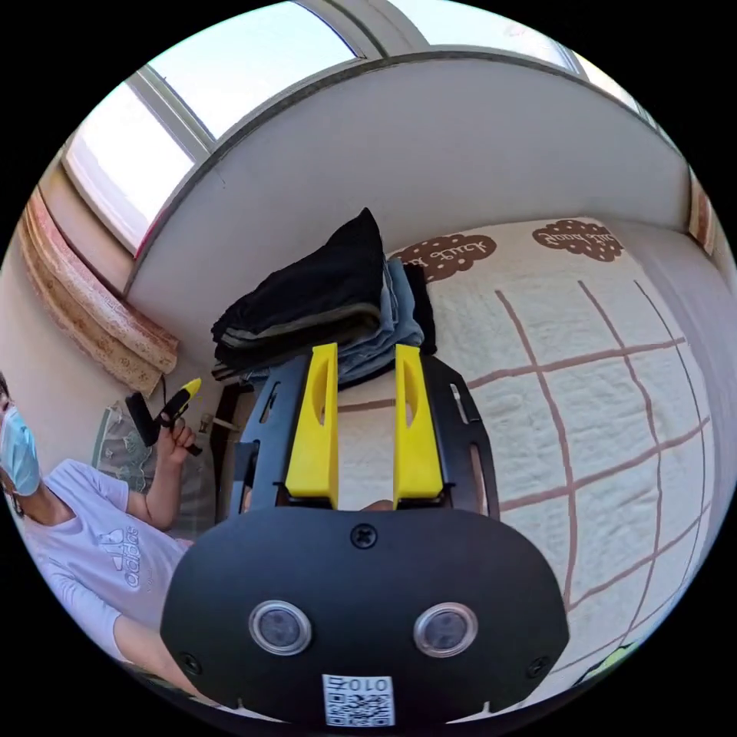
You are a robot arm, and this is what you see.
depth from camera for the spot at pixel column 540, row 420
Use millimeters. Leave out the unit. 215
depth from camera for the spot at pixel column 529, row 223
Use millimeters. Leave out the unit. 397
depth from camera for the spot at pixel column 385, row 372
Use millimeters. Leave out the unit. 359
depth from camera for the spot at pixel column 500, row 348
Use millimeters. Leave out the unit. 286
